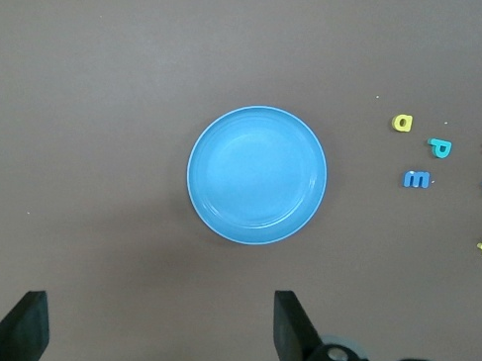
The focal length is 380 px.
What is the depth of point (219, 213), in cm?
55.5
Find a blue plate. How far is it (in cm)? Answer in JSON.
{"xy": [256, 165], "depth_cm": 55.5}
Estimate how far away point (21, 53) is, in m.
0.54
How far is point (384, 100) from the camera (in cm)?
55.4
